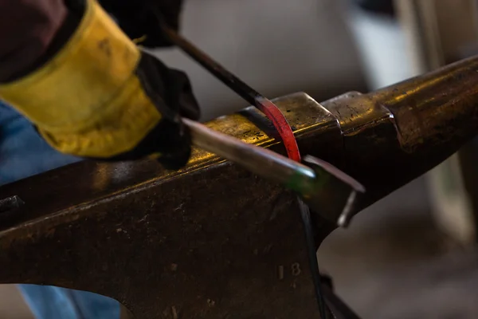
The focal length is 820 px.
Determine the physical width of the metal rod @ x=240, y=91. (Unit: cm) 1.3 centimetres
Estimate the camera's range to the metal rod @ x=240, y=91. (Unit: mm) Roughly 883 millimetres.
